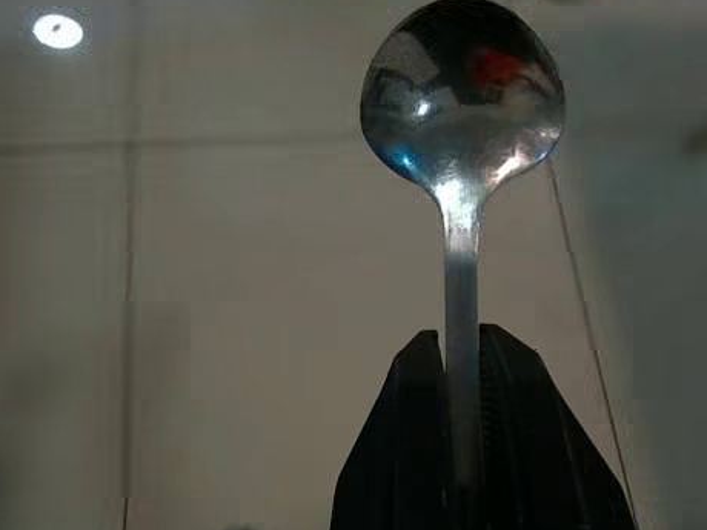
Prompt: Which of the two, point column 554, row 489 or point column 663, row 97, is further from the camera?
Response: Point column 663, row 97

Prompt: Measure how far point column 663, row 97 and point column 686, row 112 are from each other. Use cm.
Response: ~4.0cm

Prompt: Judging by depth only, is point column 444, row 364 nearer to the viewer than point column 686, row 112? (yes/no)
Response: Yes

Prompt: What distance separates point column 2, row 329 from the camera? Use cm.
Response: ~83.0cm

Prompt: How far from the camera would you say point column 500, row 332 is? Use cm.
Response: ~10.0cm

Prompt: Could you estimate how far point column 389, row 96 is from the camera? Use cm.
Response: ~12.0cm

